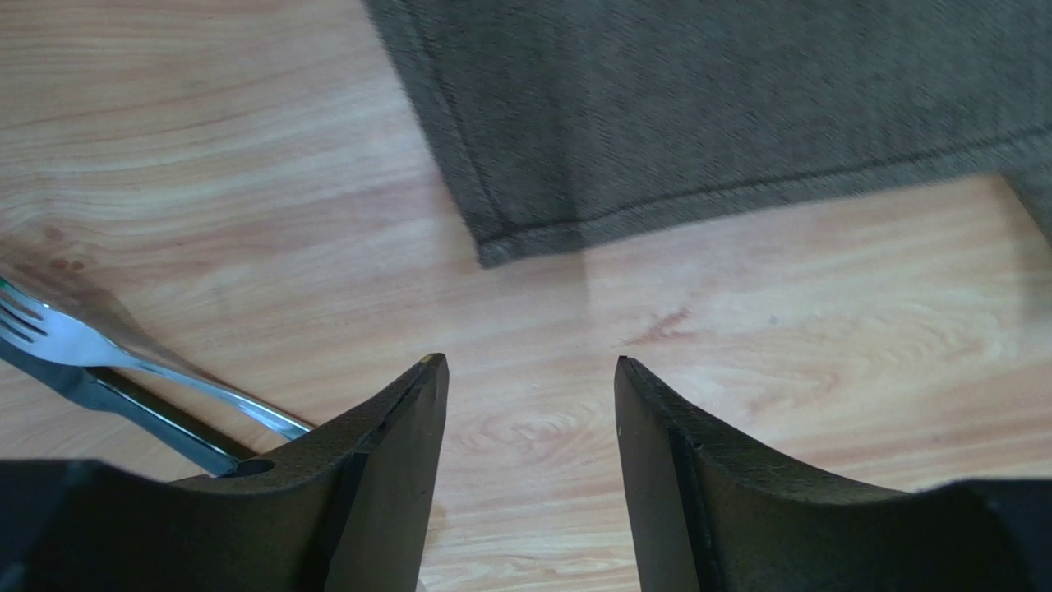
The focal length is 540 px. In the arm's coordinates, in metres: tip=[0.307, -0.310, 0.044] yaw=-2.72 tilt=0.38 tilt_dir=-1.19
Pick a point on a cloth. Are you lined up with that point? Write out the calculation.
Cloth: at (629, 116)
Going straight down, the gripper lands at: (530, 311)
Offset right in the picture ≈ 0.027 m
Offset up in the picture ≈ 0.062 m
Picture right, in the arm's axes = (cos(yaw), sin(yaw)) = (cos(-2.72), sin(-2.72)) = (-0.912, -0.409)
Picture up, in the arm's axes = (-sin(yaw), cos(yaw)) = (0.409, -0.912)
Move = offset right × picture right + offset up × picture up = 0.027 × (-0.912, -0.409) + 0.062 × (0.409, -0.912) = (0.001, -0.068) m
Target = tip + move = (0.307, -0.310) + (0.001, -0.068) = (0.308, -0.378) m
Length of the move = √(0.001² + (-0.068)²) = 0.068 m
Lined up (within 0.02 m)? 0.068 ≥ 0.02, so no
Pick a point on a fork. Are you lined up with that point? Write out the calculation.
Fork: at (53, 335)
Going straight down, the gripper lands at: (530, 311)
Offset right in the picture ≈ -0.152 m
Offset up in the picture ≈ -0.003 m
Picture right, in the arm's axes = (cos(yaw), sin(yaw)) = (cos(-2.72), sin(-2.72)) = (-0.912, -0.409)
Picture up, in the arm's axes = (-sin(yaw), cos(yaw)) = (0.409, -0.912)
Move = offset right × picture right + offset up × picture up = -0.152 × (-0.912, -0.409) + (-0.003) × (0.409, -0.912) = (0.137, 0.065) m
Target = tip + move = (0.307, -0.310) + (0.137, 0.065) = (0.444, -0.245) m
Length of the move = √(0.137² + 0.065²) = 0.152 m
Lined up (within 0.02 m)? 0.152 ≥ 0.02, so no
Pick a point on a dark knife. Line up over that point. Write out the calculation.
Dark knife: at (93, 387)
Going straight down, the gripper lands at: (530, 311)
Offset right in the picture ≈ -0.155 m
Offset up in the picture ≈ -0.030 m
Picture right, in the arm's axes = (cos(yaw), sin(yaw)) = (cos(-2.72), sin(-2.72)) = (-0.912, -0.409)
Picture up, in the arm's axes = (-sin(yaw), cos(yaw)) = (0.409, -0.912)
Move = offset right × picture right + offset up × picture up = -0.155 × (-0.912, -0.409) + (-0.030) × (0.409, -0.912) = (0.129, 0.091) m
Target = tip + move = (0.307, -0.310) + (0.129, 0.091) = (0.436, -0.219) m
Length of the move = √(0.129² + 0.091²) = 0.158 m
Already lined up (within 0.02 m)? 0.158 ≥ 0.02, so no
